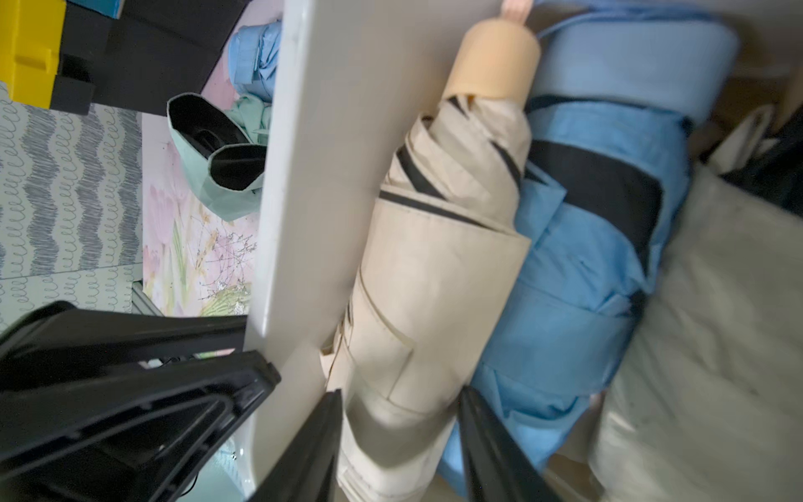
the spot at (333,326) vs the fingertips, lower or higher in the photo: higher
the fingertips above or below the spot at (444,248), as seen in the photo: below
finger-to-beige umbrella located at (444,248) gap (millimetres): 53
